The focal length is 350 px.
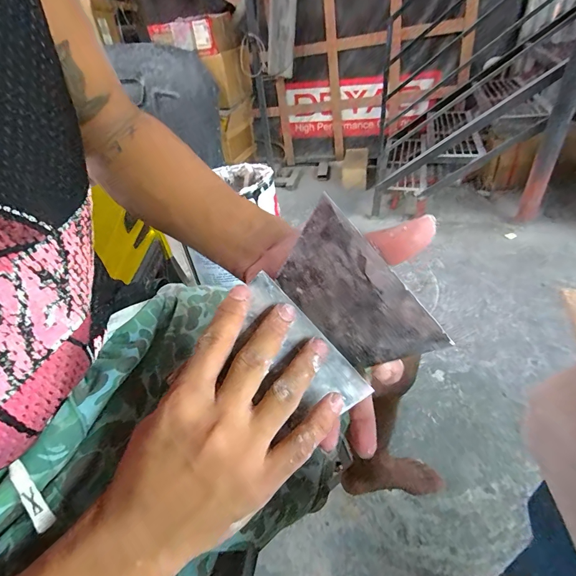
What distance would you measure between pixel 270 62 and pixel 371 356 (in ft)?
9.199

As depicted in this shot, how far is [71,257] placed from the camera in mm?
206

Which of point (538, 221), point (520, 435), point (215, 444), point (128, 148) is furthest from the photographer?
point (538, 221)

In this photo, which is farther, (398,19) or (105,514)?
(398,19)

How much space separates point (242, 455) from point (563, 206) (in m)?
2.485

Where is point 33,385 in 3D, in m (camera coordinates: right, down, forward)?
(-0.147, 0.056, 0.203)

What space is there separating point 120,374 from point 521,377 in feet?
4.349

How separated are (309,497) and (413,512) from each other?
74.7 centimetres

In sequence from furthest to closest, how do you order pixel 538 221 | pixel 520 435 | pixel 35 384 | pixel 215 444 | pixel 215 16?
pixel 215 16 > pixel 538 221 > pixel 520 435 > pixel 35 384 > pixel 215 444

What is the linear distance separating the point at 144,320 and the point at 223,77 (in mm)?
2564

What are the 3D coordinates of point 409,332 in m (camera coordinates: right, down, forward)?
(0.075, 0.027, 0.216)

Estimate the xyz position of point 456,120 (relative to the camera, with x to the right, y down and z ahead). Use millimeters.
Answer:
(1108, -1100, 2309)

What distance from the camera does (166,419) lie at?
187 millimetres

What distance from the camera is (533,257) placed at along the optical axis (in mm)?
1774

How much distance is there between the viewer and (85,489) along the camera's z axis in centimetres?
23.7

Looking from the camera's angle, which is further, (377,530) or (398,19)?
(398,19)

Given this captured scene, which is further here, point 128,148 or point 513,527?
point 513,527

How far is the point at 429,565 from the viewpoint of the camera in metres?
0.836

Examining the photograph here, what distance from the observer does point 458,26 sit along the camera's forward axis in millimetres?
2165

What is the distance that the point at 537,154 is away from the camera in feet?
6.188

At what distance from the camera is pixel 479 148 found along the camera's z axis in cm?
200.1

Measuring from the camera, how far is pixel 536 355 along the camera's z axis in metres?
1.265

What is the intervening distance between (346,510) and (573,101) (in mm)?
1895
